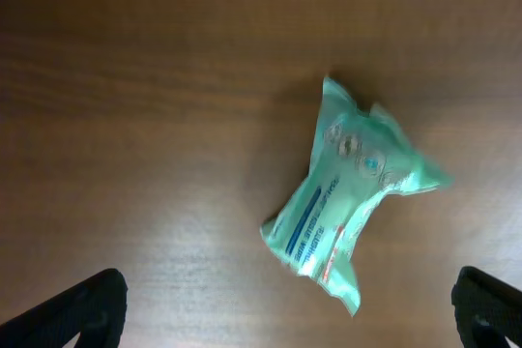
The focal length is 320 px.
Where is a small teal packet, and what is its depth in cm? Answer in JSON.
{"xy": [368, 165], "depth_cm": 15.3}
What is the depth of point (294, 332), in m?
0.27
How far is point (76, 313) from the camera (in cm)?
7.3
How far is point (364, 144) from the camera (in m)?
0.16
